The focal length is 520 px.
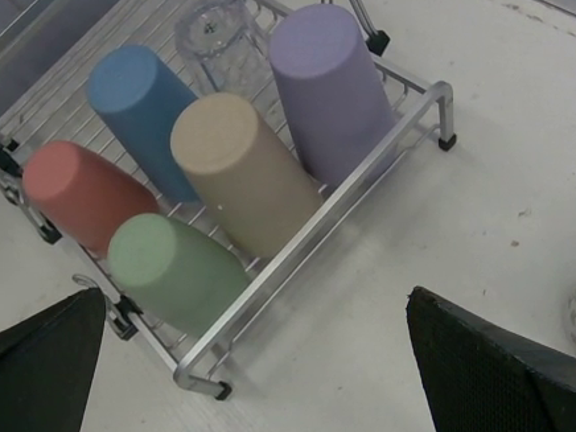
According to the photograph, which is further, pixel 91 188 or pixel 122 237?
pixel 91 188

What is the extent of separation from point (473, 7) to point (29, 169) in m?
0.44

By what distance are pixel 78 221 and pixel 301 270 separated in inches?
7.60

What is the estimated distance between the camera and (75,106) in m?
0.62

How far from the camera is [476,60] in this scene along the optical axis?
0.50 meters

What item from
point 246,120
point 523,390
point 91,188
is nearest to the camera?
point 523,390

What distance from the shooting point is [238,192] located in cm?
33.5

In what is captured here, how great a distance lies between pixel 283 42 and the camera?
33.8 centimetres

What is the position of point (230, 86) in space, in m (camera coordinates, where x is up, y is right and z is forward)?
(0.110, -0.049, 0.441)

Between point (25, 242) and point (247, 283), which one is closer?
point (247, 283)

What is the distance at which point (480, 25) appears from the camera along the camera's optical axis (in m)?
0.51

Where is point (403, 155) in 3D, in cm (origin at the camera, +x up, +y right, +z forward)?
(5.5, 10.4, 47.9)

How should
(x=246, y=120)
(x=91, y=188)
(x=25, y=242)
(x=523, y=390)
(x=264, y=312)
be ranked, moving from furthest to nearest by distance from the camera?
(x=25, y=242) → (x=264, y=312) → (x=91, y=188) → (x=246, y=120) → (x=523, y=390)

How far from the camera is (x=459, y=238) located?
43.7cm

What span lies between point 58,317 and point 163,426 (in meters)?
0.37

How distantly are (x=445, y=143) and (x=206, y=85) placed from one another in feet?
0.70

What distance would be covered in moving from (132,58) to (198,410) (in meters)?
0.29

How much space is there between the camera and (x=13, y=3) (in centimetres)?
59.4

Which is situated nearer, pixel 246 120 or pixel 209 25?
pixel 246 120

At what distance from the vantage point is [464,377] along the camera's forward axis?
0.362 feet

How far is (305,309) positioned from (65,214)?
0.21 metres

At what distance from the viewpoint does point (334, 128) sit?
365mm

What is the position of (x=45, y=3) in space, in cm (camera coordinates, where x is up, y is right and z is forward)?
(16.3, -18.6, 38.8)
